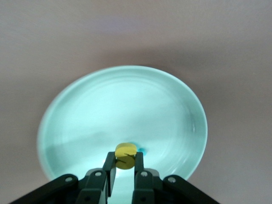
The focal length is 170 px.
Operator: Does the yellow letter at [125, 154] stretch wider than 40 millimetres? Answer yes or no.
Robot: no
Operator: Seen from the camera, which is farther off, the green plate at [127, 106] or the yellow letter at [125, 154]?
Robot: green plate
